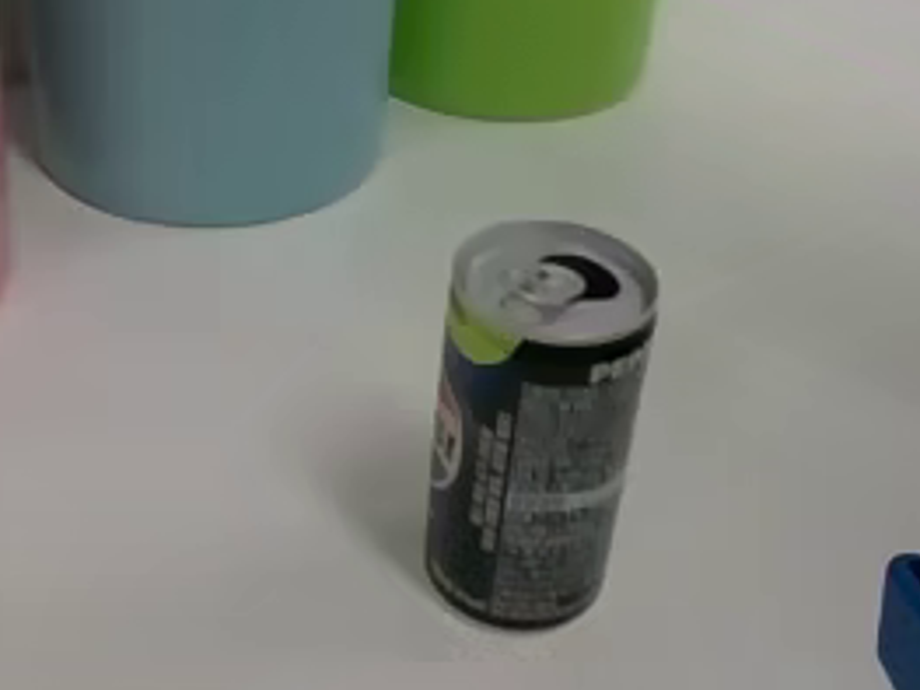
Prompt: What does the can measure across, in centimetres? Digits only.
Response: 5.0

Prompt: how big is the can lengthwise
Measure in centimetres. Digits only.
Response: 11.1

